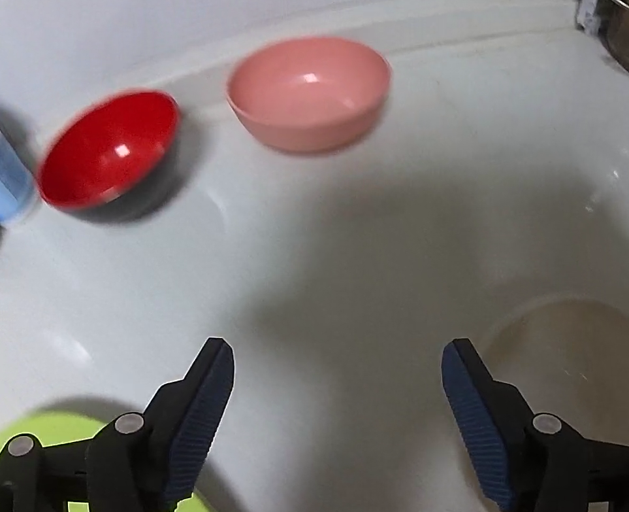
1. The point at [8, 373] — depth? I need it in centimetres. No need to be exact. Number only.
23
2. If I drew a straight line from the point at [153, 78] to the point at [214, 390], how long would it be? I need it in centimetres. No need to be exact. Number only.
33
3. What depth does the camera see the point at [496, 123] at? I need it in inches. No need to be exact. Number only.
13
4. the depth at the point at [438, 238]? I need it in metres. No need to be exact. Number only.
0.26
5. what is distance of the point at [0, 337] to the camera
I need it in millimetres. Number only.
251
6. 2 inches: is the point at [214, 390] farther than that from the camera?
Yes
